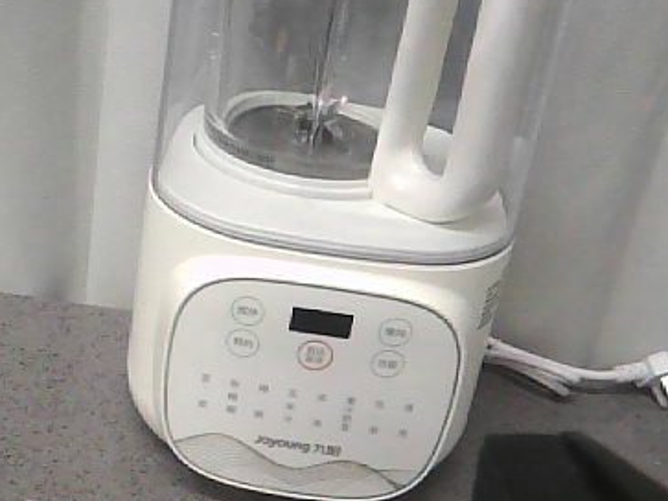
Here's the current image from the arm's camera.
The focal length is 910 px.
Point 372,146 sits 0.486 meters from the camera.
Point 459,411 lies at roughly 0.484 meters from the camera.
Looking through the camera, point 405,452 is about 0.481 meters away.
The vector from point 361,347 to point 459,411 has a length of 0.071 meters.
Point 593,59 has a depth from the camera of 0.590 meters.
